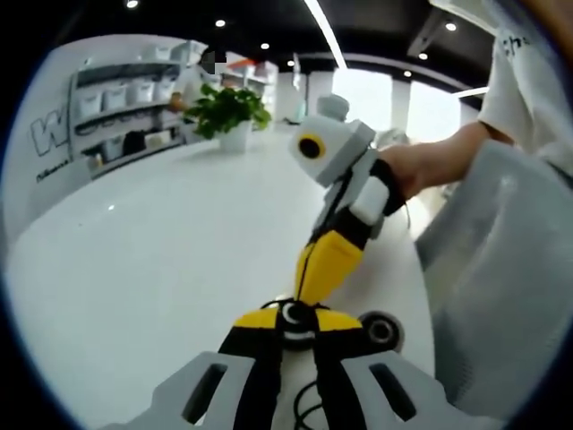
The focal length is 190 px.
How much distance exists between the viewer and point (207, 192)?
0.351 m

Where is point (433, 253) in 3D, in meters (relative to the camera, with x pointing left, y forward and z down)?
(-0.185, 0.197, 0.044)

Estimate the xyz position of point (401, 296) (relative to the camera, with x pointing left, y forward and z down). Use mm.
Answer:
(-106, 153, 74)

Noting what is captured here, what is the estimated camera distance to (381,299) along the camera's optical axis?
151mm

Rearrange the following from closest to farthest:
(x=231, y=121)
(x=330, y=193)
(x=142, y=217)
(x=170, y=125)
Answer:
(x=330, y=193), (x=142, y=217), (x=231, y=121), (x=170, y=125)

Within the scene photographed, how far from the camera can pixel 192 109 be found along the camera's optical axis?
609 millimetres

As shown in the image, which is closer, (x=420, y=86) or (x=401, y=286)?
(x=401, y=286)

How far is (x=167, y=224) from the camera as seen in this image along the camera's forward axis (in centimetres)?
24.4

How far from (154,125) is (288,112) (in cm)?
348.8

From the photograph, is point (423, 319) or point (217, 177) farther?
point (217, 177)

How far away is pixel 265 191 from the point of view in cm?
36.0

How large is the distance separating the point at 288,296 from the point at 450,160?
241 mm

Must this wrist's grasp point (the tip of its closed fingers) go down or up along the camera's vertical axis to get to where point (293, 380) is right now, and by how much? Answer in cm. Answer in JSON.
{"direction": "down", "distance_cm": 4.5}

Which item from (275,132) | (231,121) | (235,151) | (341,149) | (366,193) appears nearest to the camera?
(366,193)

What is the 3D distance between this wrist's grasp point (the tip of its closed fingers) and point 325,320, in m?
0.026

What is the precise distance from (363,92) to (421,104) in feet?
5.327

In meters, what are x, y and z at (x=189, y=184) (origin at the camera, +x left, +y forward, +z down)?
(0.242, 0.395, -0.085)

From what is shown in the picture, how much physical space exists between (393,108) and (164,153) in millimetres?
5228

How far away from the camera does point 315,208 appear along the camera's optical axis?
30.6cm

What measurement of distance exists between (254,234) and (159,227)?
150mm

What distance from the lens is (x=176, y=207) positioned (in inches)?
11.50

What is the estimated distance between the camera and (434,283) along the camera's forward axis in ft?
0.553

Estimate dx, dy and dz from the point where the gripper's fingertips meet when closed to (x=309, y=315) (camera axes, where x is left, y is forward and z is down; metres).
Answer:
(-0.008, 0.002, 0.006)

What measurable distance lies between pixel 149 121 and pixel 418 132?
5774 millimetres

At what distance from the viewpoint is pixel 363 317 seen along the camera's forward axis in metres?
0.118

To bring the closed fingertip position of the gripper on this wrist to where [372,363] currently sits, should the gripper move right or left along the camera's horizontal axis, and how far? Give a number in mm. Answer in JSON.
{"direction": "right", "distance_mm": 24}
